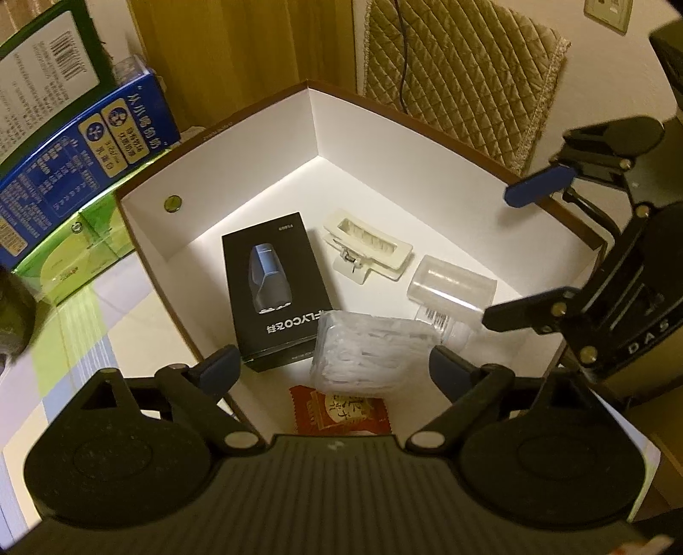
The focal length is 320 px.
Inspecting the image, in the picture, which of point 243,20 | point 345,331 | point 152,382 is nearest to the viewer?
point 152,382

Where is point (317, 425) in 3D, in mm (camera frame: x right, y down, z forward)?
(-13, 109, 209)

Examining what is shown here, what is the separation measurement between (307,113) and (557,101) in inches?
19.59

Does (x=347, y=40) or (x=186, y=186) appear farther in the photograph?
(x=347, y=40)

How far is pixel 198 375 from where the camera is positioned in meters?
0.098

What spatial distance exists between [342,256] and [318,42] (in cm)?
59.8

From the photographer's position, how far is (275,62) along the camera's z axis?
22.05 inches

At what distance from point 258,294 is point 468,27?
0.588 metres

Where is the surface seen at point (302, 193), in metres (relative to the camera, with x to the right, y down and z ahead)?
(-0.041, -0.096, 0.378)

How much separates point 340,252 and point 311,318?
0.343ft

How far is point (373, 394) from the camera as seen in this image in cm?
22.0

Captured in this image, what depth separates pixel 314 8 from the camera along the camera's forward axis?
20.64 inches

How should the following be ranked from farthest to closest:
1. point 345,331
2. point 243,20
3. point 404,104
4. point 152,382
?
point 404,104 → point 243,20 → point 345,331 → point 152,382

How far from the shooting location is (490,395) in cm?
7.6

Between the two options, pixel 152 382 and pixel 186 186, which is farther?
pixel 186 186

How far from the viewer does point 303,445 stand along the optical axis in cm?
5.9

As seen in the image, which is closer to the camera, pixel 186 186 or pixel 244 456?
pixel 244 456

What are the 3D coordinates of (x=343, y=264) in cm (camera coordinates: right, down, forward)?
(0.8, -0.8, 31.5)

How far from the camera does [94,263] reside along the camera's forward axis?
321 millimetres

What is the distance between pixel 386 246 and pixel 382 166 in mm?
97

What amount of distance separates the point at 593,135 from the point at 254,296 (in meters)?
0.280

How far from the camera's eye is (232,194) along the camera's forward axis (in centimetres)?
35.3

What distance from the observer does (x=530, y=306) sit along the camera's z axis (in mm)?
128
